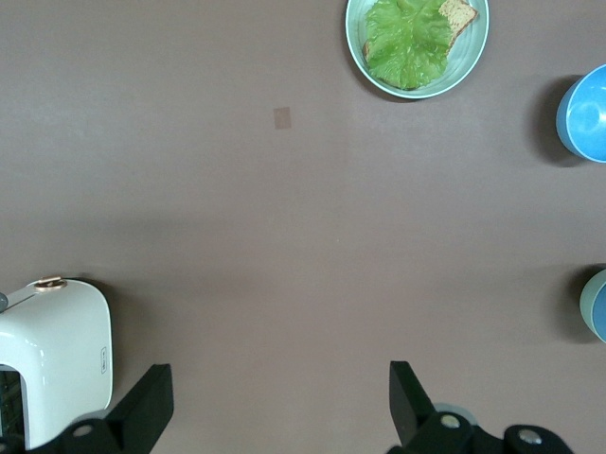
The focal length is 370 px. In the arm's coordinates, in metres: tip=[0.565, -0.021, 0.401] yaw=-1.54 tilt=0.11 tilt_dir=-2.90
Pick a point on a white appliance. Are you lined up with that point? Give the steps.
White appliance: pixel (55, 325)
Where the gripper would land: (293, 220)
Offset right in the picture ≈ -0.303 m
Offset up in the picture ≈ -0.110 m
Picture right, in the arm's axes = (cos(yaw), sin(yaw)) = (cos(-1.54), sin(-1.54)) = (0.031, -1.000)
Picture up, in the arm's axes = (-sin(yaw), cos(yaw)) = (1.000, 0.031)
Move = offset right × picture right + offset up × picture up = -0.303 × (0.031, -1.000) + (-0.110) × (1.000, 0.031) = (-0.119, 0.300) m
Target = tip + move = (0.565, -0.021) + (-0.119, 0.300) = (0.446, 0.279) m
Length of the move = √((-0.119)² + 0.300²) = 0.323 m
Lined up (within 0.02 m)? 0.323 ≥ 0.02, so no
